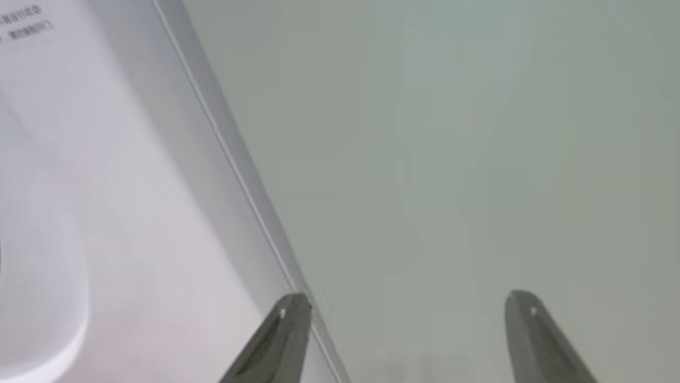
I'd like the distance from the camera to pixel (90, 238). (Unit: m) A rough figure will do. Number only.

0.31

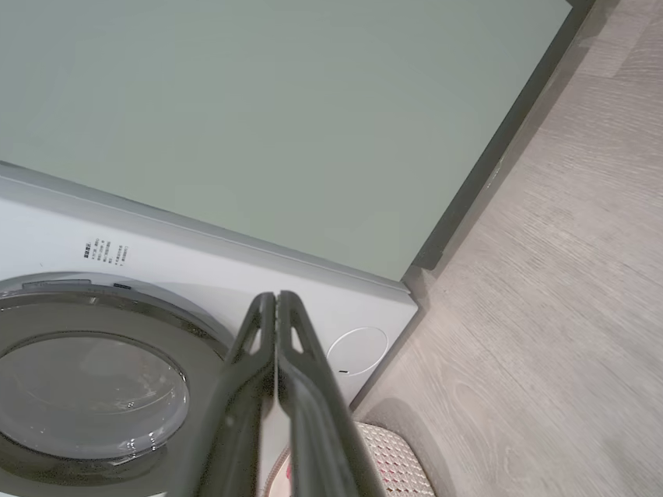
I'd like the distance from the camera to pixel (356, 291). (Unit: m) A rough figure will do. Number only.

0.61

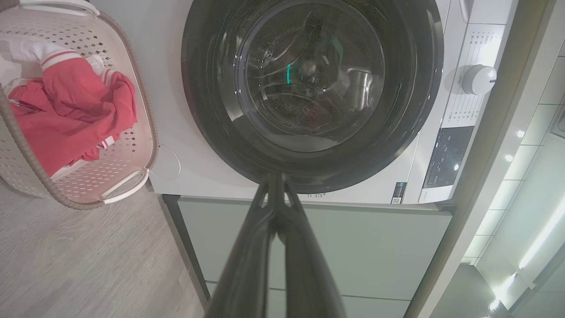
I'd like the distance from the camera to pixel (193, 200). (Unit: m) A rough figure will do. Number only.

0.68

